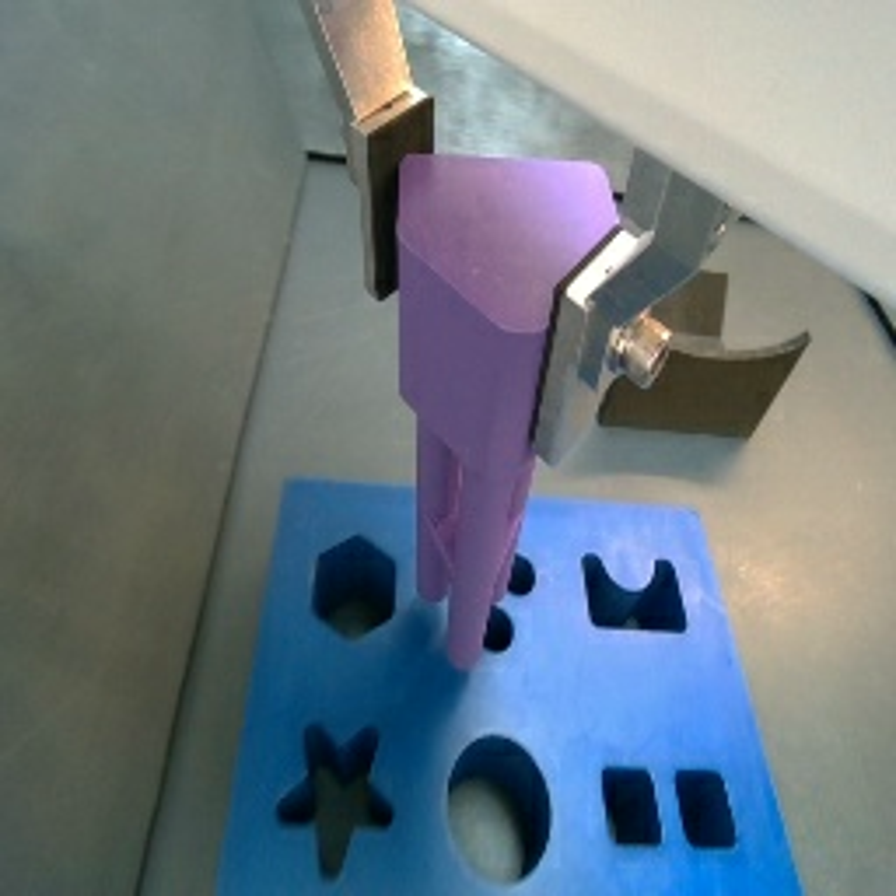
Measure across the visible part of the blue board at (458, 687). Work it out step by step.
Physical size ≈ 22.4 cm
Edge pixels: (253, 687), (743, 687)
Apparent size = 743 - 253 = 490 px
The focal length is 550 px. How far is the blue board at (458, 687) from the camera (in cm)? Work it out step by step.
Depth = focal length × physical size / apparent size = 550 × 22.4 / 490 = 25.1 cm
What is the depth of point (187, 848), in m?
0.246
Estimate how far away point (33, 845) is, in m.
0.205
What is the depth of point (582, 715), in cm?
24.3
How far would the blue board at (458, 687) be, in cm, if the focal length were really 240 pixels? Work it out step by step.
Depth = focal length × physical size / apparent size = 240 × 22.4 / 490 = 11.0 cm
